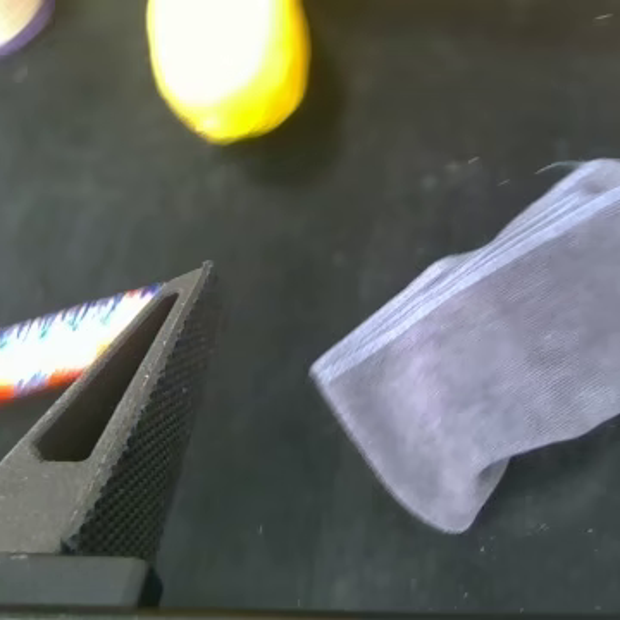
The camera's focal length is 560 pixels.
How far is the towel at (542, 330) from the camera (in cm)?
20.7
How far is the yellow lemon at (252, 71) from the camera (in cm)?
22.7
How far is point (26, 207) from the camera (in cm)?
27.0
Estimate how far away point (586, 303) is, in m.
0.210
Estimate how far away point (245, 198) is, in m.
0.259
